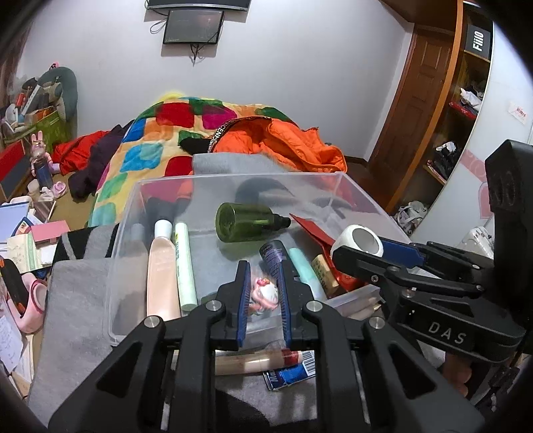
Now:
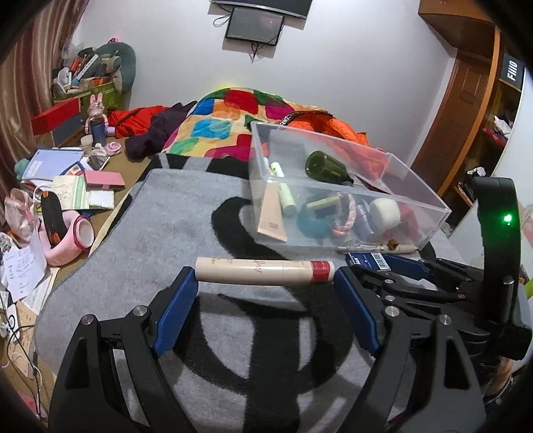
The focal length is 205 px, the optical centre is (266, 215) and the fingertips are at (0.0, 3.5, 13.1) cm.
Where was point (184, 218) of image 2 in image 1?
[84, 334]
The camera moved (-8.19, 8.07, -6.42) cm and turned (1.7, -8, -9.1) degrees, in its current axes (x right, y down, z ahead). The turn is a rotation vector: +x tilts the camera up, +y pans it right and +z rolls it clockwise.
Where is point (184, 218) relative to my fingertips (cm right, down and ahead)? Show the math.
Match in image 1: (84, 334)
Lens distortion: too large to triangulate
Depth ≈ 19.0 cm
Right of the camera ≈ -8.1 cm
Down from the camera ≈ 0.3 cm
From the fingertips = (right, down, depth) − fingertips = (-8.1, 0.3, 19.0) − (0.0, 3.5, 13.1) = (-8.1, -3.2, 5.9) cm
Between the fingers? no
